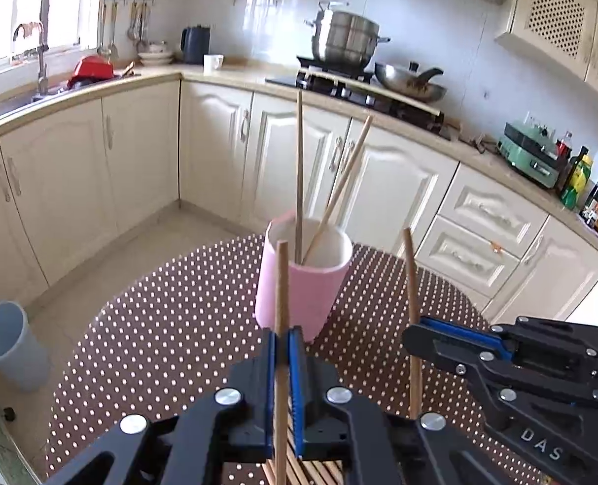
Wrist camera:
- How much extra depth does point [254, 281] have over point [113, 420]?
1) 0.39 m
2) 0.79 m
3) 0.20 m
- 3)
- For this image, determine the depth of point [246, 17].
1) 0.74 m
2) 3.05 m
3) 0.36 m
4) 1.50 m
- 4)
- If I'm looking through this camera, how far away is point [239, 34]?
1) 1.58 m
2) 2.67 m
- 1)
